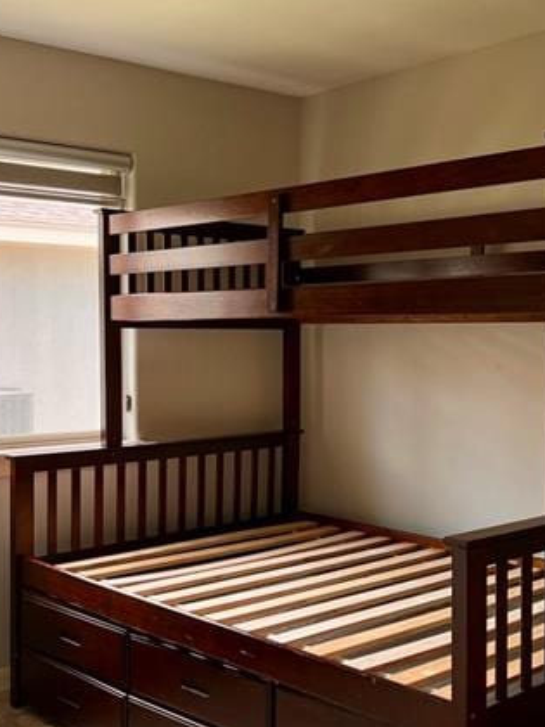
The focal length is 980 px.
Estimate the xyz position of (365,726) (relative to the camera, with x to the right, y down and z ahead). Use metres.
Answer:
(0.22, 0.87, 2.32)

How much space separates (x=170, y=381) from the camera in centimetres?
405

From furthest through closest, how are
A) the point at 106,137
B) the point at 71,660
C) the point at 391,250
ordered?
the point at 106,137
the point at 71,660
the point at 391,250

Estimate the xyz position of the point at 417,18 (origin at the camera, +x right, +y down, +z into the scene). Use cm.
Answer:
(49, -117, 332)

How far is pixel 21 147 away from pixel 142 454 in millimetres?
1227

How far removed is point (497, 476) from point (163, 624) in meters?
1.46

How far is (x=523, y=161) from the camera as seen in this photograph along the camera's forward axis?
2248mm

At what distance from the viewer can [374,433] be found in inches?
162

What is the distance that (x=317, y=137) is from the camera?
14.4 ft

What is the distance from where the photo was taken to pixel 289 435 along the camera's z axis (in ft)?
14.1

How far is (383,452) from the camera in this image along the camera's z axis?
13.4 ft

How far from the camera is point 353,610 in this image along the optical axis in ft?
9.40

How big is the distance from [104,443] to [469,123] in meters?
1.86

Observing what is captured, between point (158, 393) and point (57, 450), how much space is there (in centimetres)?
51

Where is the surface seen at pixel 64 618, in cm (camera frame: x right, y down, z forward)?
(-68, 84, 322)

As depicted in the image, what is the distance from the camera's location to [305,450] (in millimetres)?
4425

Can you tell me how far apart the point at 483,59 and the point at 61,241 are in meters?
1.74

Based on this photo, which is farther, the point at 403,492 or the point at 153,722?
the point at 403,492

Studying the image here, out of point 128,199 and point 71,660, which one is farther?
point 128,199

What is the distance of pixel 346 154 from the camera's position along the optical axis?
4246 millimetres

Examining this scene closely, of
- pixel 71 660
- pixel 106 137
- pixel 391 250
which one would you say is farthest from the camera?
pixel 106 137

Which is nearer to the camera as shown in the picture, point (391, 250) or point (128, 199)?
point (391, 250)

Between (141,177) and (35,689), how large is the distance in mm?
1965
